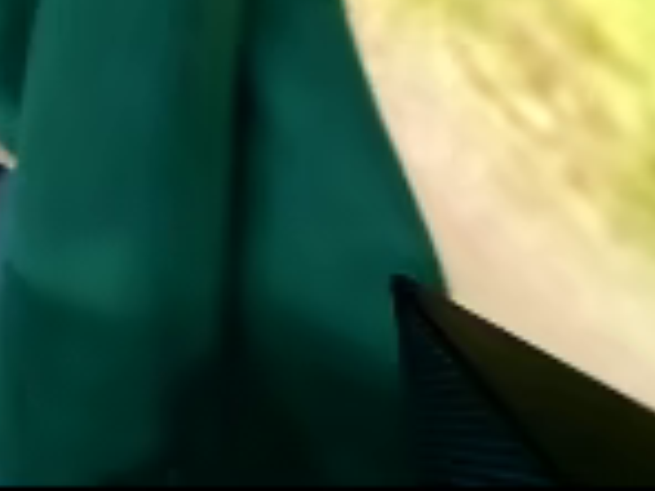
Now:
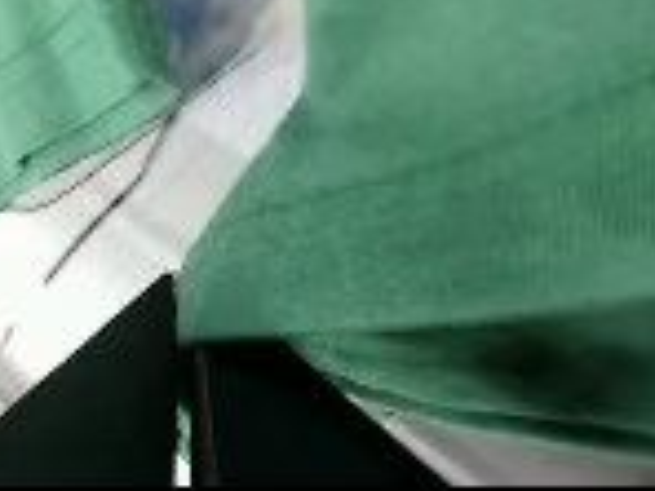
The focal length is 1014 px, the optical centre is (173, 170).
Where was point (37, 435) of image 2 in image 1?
on the gripper
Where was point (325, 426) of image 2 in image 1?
on the gripper
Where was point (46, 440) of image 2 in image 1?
on the gripper
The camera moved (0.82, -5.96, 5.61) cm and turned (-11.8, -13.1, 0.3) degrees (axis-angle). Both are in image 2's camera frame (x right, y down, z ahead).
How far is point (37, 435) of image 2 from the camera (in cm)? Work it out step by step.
Same point in image 1: it moves with the camera, so can't triangulate
Depth by eye ≈ 13.6 cm
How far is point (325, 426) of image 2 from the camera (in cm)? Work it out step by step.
Same point in image 1: it moves with the camera, so can't triangulate
Depth by eye ≈ 13.6 cm
